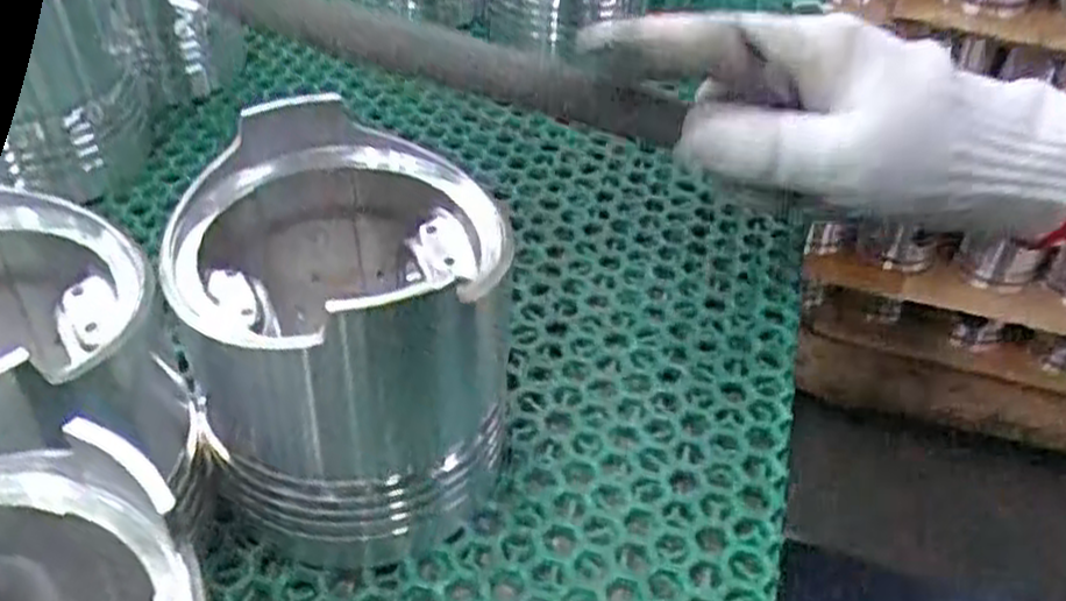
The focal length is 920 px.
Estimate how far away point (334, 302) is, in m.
0.211
